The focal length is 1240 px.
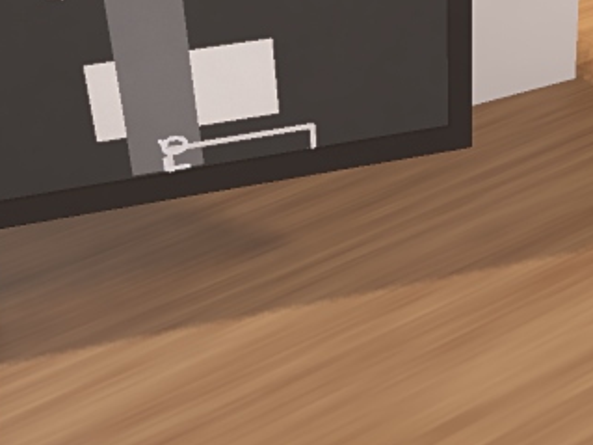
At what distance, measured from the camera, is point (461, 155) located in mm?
586

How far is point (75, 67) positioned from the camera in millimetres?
398

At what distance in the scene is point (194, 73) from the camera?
0.41m

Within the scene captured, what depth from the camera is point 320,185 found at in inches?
22.58

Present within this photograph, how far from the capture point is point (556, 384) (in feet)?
1.48

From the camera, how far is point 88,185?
0.42m

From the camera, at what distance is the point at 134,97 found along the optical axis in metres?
0.41

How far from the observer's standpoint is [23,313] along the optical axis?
20.13 inches
